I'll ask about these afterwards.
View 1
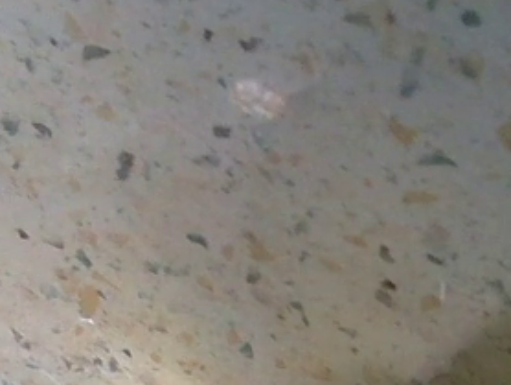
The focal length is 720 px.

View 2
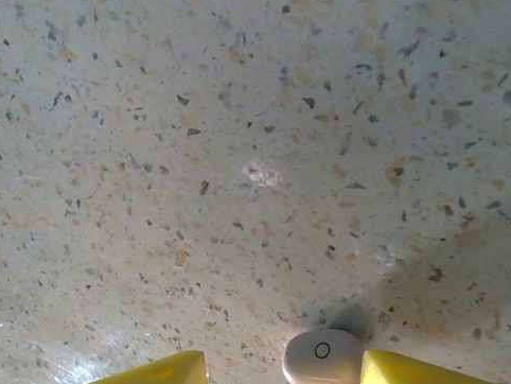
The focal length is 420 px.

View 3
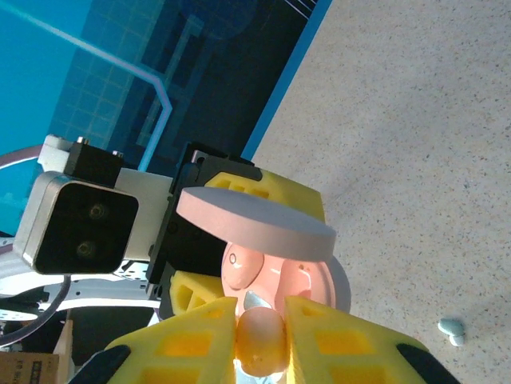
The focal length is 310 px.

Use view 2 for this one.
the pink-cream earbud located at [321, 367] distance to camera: 0.10 meters
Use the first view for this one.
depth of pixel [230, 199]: 0.09 meters
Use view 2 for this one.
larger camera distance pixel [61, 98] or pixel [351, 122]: pixel [61, 98]
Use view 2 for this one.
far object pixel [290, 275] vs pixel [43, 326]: pixel [43, 326]
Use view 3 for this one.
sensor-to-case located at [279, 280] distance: 0.11 meters
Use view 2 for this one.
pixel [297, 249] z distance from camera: 0.10 meters
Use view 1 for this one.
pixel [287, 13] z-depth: 0.07 meters
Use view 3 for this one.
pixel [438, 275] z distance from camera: 0.35 meters
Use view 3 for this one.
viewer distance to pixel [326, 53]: 0.64 meters
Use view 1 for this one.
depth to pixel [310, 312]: 0.09 meters
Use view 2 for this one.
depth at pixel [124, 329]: 0.14 meters
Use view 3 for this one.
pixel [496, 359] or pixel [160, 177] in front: pixel [160, 177]
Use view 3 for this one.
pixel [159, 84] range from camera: 0.67 meters
